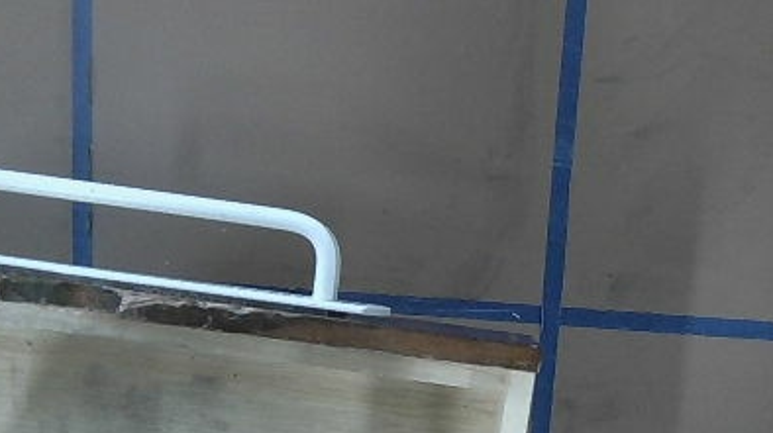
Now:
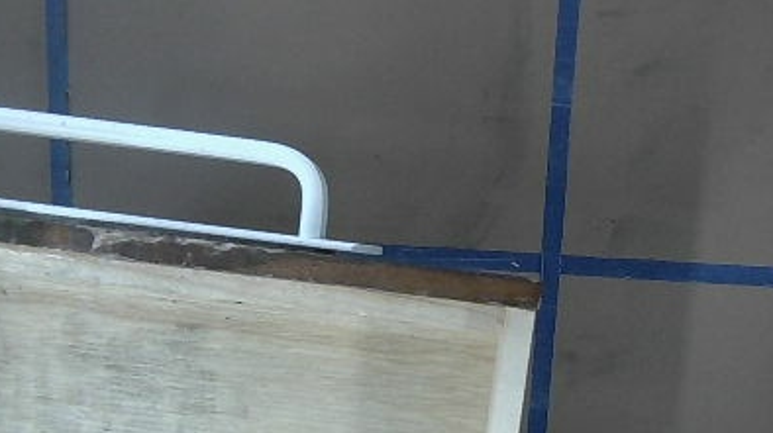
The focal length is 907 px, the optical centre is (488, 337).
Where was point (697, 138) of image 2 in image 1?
[692, 197]
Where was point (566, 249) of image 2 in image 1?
[565, 302]
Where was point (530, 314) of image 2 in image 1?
[531, 375]
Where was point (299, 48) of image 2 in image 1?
[312, 108]
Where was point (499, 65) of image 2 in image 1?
[503, 127]
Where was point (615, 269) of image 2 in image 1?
[612, 321]
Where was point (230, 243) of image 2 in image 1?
[248, 307]
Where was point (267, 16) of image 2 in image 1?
[283, 78]
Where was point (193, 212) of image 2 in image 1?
[207, 262]
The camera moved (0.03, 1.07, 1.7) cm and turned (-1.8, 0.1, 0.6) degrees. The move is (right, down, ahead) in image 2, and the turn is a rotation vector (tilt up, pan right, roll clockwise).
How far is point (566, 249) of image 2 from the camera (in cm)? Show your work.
In image 1: (565, 302)
Lens distortion: small
With the camera's turn undone = (565, 302) rotated by (1.8, -0.1, -0.6) degrees = (563, 273)
Shift in y = 273 - 249 = 24 px
Pixels from centre = 273 - 337 = -64 px
Depth = (focal length * move down - pixels from centre * move ahead) / shift = (907 * 1.07 - (-64) * 1.7) / 24 = (970.49 - (-108.8)) / 24 = 1079.29 / 24 = 45.0 cm
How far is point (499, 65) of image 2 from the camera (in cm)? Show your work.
In image 1: (503, 127)
Lens distortion: small
With the camera's turn undone = (503, 127) rotated by (1.8, -0.1, -0.6) degrees = (499, 97)
Shift in y = 97 - 65 = 32 px
Pixels from centre = 97 - 337 = -240 px
Depth = (focal length * move down - pixels from centre * move ahead) / shift = (907 * 1.07 - (-240) * 1.7) / 32 = (970.49 - (-408)) / 32 = 1378.49 / 32 = 43.1 cm
